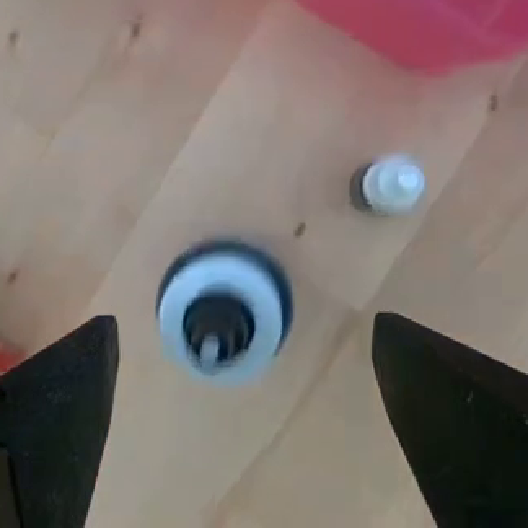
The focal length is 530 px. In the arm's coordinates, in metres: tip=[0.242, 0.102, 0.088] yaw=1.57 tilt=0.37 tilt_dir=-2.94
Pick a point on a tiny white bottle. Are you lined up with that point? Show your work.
Tiny white bottle: at (390, 184)
Where the gripper would land: (242, 332)
Error right in the picture ≈ 0.046 m
Error up in the picture ≈ 0.036 m
Picture right, in the arm's axes = (cos(yaw), sin(yaw)) = (cos(1.57), sin(1.57)) = (0.001, 1.000)
Picture up, in the arm's axes = (-sin(yaw), cos(yaw)) = (-1.000, 0.001)
Move = error right * picture right + error up * picture up = 0.046 * (0.001, 1.000) + 0.036 * (-1.000, 0.001) = (-0.036, 0.046) m
Goal = tip + move = (0.242, 0.102) + (-0.036, 0.046) = (0.206, 0.148) m
Length of the move = sqrt((-0.036)^2 + 0.046^2) = 0.058 m
Lined up (within 0.02 m)? 0.058 >= 0.02, so no
